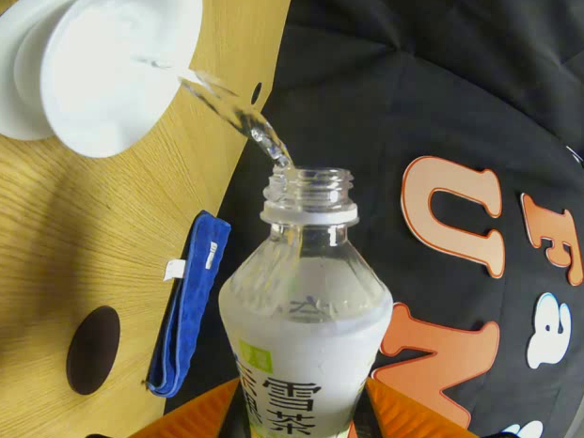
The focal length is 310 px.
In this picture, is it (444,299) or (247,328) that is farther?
(444,299)

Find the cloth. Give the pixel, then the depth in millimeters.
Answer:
[187,305], 431 millimeters

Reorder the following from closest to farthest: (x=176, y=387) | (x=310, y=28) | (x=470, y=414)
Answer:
(x=176, y=387) < (x=470, y=414) < (x=310, y=28)

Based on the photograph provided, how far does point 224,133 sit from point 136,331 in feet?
1.20

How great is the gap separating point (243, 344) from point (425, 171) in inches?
28.20

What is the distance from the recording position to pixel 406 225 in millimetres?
632

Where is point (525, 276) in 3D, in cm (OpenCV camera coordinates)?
(65.0, 16.3, 64.4)

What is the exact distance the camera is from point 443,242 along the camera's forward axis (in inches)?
24.68

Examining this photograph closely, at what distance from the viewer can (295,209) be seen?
8.4 cm

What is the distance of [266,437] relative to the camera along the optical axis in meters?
0.10

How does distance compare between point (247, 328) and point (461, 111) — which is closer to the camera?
point (247, 328)

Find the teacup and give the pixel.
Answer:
(121, 55)

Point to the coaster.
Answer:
[92,350]

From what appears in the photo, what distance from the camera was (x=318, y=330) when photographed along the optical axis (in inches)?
2.81

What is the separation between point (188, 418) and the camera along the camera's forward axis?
0.08 metres

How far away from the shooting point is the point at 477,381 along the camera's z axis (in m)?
0.52

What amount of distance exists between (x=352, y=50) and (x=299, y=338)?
93.7 cm

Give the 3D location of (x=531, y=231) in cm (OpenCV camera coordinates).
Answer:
(71.6, 2.1, 69.7)

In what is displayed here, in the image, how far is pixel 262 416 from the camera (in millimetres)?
90

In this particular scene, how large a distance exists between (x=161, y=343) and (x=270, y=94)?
66.8cm
